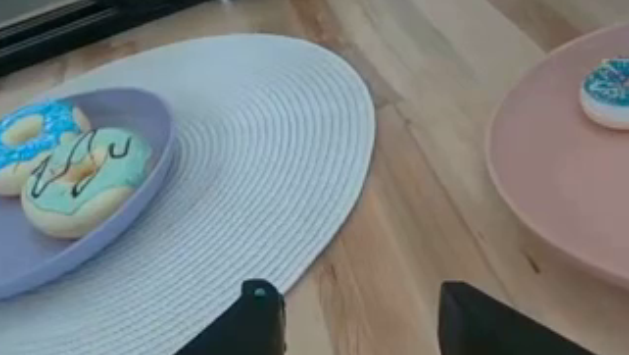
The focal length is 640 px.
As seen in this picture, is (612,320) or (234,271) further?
(234,271)

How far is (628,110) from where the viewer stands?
0.997 feet

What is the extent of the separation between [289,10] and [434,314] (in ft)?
1.180

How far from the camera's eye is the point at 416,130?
0.370m

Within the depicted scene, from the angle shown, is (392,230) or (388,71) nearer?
(392,230)

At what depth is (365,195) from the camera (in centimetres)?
33.9

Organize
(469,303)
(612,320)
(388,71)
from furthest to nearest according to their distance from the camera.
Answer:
(388,71) > (612,320) > (469,303)

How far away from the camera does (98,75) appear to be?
55.6 centimetres

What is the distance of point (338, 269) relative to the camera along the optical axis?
302 mm

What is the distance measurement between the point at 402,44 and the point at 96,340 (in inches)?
11.16

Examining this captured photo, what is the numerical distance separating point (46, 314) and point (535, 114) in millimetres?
272

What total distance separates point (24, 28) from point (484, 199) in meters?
0.543

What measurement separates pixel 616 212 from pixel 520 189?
41 mm

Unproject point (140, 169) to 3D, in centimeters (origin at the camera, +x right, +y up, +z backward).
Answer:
(-10.1, 0.4, -36.7)

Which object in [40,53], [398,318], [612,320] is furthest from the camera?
[40,53]

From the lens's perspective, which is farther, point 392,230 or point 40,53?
point 40,53

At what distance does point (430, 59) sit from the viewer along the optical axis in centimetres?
42.6

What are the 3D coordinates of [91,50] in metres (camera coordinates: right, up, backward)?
(-0.217, 0.123, -0.614)

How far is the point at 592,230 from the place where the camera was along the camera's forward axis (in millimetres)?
268

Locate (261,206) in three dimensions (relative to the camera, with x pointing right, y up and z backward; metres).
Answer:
(-0.029, -0.016, -0.348)

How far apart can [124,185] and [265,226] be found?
8.6cm

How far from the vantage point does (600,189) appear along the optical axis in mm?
286

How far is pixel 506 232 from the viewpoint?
29.1 cm
